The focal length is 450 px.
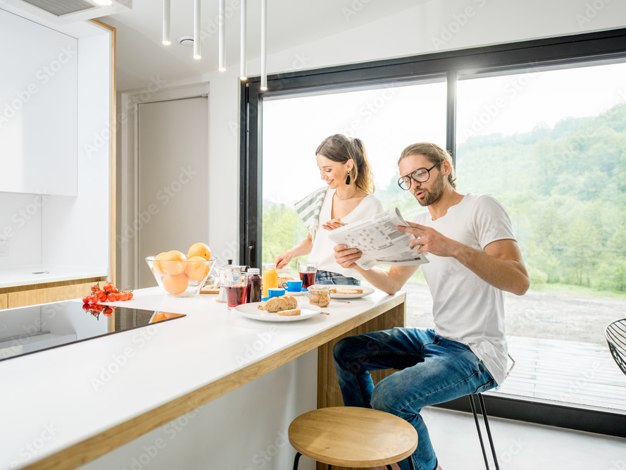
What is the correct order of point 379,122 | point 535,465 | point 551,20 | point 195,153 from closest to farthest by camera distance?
point 535,465
point 551,20
point 379,122
point 195,153

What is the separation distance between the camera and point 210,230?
12.1 ft

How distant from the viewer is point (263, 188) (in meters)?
3.61

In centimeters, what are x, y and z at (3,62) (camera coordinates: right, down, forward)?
(-173, -97, 252)

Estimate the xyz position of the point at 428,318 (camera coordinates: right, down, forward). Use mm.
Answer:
(770, 554, 3029)

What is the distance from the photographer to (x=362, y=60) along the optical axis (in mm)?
3157

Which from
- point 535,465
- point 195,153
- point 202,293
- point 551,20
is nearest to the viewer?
point 202,293

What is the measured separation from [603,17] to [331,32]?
5.38ft

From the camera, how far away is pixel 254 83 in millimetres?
3561

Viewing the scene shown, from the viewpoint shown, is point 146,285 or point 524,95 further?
point 146,285

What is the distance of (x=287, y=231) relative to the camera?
140 inches

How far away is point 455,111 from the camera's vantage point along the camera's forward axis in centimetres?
293

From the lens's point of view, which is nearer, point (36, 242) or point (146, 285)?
point (36, 242)

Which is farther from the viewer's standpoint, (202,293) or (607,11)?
(607,11)

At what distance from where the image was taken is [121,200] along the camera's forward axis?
426cm

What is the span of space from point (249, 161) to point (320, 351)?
199 cm

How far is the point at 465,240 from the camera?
1750 millimetres

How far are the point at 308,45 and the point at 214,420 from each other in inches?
110

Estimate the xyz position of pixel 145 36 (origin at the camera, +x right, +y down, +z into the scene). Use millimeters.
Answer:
(-1151, -1364, 3105)

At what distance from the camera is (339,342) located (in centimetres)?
184

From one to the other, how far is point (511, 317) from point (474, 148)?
3.57 feet

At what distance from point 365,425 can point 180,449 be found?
0.50 metres

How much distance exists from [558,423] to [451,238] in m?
1.70
